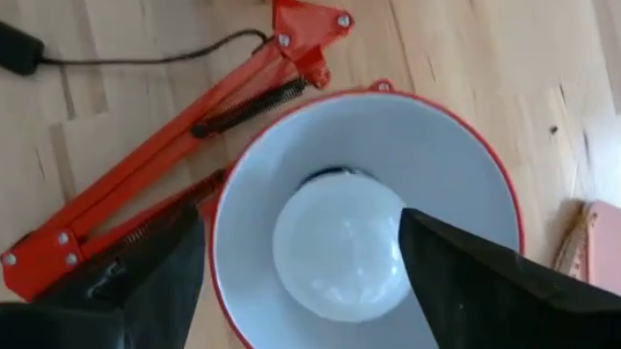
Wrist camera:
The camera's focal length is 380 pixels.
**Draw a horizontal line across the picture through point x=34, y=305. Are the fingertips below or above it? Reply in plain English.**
The fingertips appear above point x=34, y=305 in the picture.

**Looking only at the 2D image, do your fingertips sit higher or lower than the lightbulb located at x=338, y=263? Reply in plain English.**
The fingertips are higher in the 2D image.

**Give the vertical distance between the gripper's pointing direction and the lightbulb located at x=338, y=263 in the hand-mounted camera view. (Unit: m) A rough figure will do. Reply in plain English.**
Just 0.04 meters down.

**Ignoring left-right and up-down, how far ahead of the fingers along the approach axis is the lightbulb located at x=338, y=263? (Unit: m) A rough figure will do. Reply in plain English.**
The lightbulb located at x=338, y=263: 0.03 meters.

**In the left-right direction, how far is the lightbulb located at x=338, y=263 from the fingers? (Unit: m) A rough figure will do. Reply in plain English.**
About 0.02 meters right.

